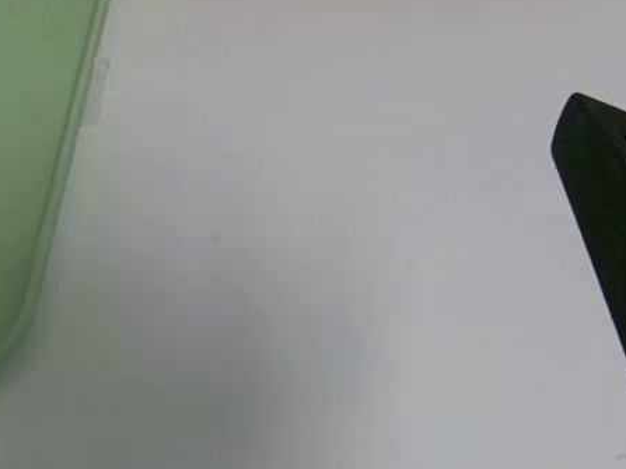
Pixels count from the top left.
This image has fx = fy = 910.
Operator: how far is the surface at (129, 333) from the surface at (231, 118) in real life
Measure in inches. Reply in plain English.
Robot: From the surface at (231, 118) to the surface at (129, 333) it is 4 in.
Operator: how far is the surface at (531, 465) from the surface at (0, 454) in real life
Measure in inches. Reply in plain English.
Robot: From the surface at (0, 454) to the surface at (531, 465) it is 7 in.
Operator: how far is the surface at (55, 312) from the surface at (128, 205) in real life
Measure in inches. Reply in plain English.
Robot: From the surface at (128, 205) to the surface at (55, 312) it is 2 in.
